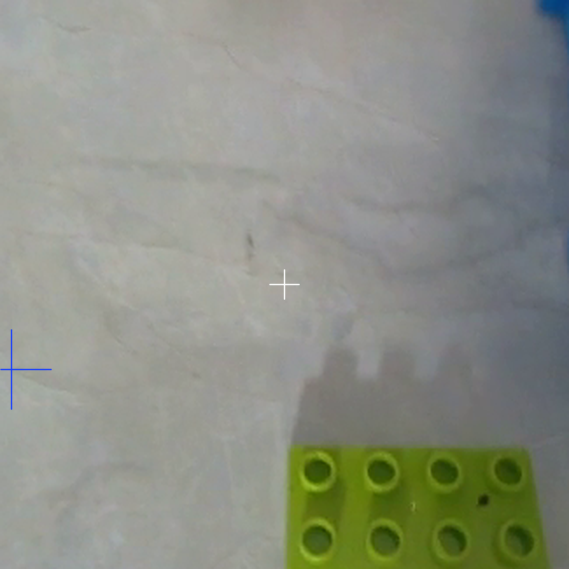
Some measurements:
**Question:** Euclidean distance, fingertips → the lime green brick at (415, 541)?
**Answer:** It measures 8.9 cm.

